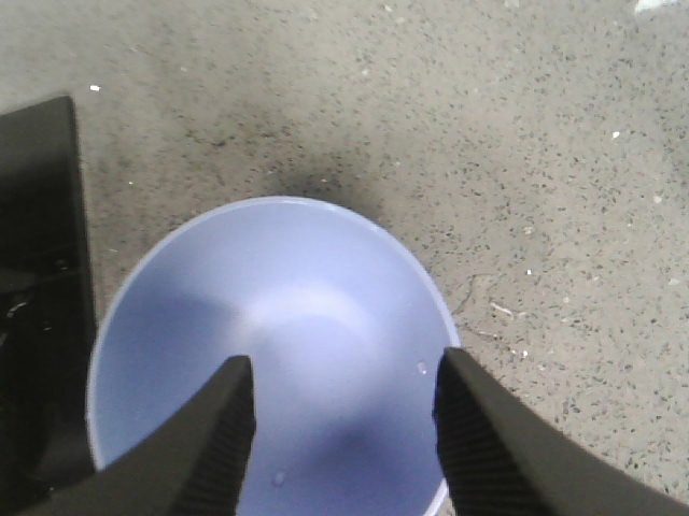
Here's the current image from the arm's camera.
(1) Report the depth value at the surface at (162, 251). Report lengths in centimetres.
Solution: About 23.1 centimetres.
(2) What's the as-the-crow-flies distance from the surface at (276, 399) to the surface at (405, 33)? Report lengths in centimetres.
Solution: Estimated: 22.0 centimetres.
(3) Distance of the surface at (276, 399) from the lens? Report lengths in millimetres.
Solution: Somewhere near 268 millimetres.
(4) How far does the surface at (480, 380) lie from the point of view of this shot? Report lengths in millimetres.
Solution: Approximately 97 millimetres.
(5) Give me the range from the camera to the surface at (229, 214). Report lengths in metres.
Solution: Estimated at 0.227 metres.
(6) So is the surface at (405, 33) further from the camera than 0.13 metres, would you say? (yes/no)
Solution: yes
